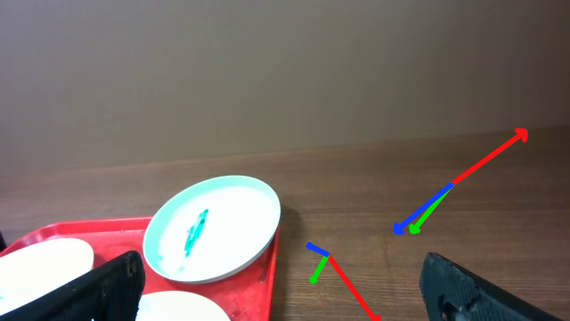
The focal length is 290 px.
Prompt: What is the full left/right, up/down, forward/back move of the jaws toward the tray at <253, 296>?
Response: It's 1.2 in left, 7.3 in down and 5.6 in forward.

